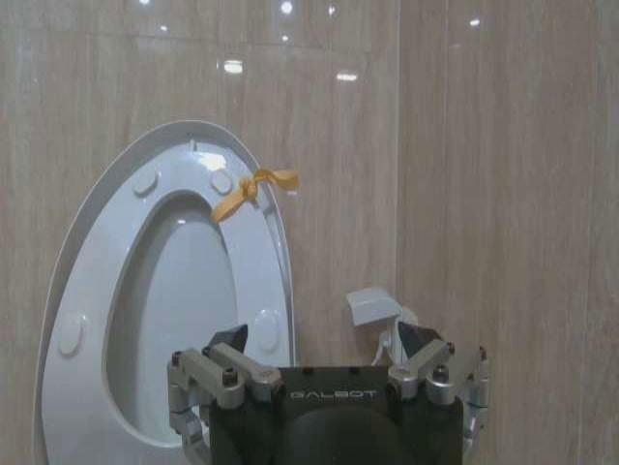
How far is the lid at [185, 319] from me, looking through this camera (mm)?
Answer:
It's about 538 mm away.
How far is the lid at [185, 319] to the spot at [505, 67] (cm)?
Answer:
Just about 58.3 cm.
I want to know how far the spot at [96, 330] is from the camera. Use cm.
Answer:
It's roughly 47.1 cm from the lens.
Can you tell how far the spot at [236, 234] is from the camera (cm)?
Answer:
About 51.1 cm.
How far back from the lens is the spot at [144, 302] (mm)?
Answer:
About 530 mm from the camera.
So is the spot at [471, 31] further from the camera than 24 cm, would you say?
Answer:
yes
